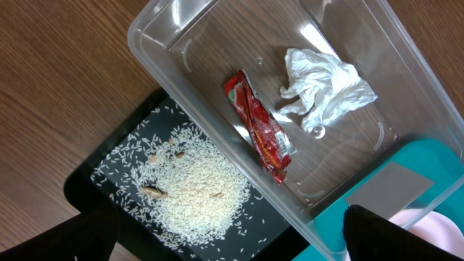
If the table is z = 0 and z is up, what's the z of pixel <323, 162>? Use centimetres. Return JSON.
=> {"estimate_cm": 0}
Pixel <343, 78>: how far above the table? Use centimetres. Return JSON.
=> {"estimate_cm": 4}
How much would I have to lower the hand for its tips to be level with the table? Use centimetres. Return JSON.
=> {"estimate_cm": 22}
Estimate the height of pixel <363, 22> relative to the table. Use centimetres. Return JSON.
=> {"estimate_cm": 4}
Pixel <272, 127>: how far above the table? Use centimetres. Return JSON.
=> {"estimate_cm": 2}
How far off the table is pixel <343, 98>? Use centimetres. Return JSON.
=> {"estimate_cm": 4}
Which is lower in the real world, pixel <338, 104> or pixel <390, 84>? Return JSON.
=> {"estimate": "pixel <390, 84>"}
